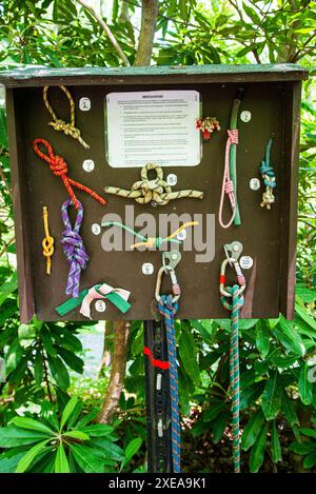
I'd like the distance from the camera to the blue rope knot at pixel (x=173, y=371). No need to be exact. 205cm
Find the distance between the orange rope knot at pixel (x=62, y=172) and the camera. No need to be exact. 196cm
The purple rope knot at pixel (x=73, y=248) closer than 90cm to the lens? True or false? false
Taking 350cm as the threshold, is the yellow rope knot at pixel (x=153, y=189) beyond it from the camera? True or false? false
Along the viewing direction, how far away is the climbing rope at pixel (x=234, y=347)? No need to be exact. 206cm
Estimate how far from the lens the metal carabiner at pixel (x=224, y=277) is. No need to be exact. 200cm
